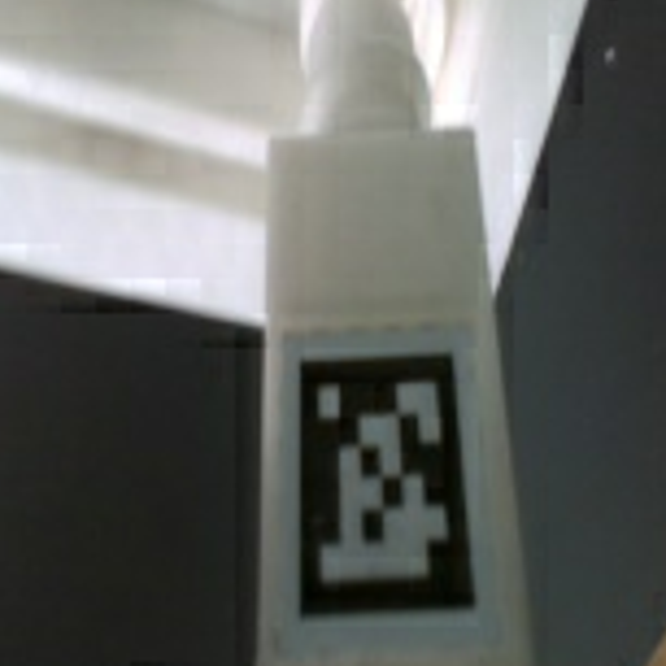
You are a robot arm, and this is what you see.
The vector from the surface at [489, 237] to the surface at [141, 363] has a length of 11.4 cm.
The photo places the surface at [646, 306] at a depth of 22.8 cm.
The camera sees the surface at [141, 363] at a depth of 22.4 cm.
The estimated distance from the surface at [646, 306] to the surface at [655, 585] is 10.2 cm.
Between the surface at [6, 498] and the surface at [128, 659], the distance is 7.1 cm.
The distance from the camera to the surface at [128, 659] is 29.4 cm.
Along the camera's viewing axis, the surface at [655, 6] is 18.5 cm out.
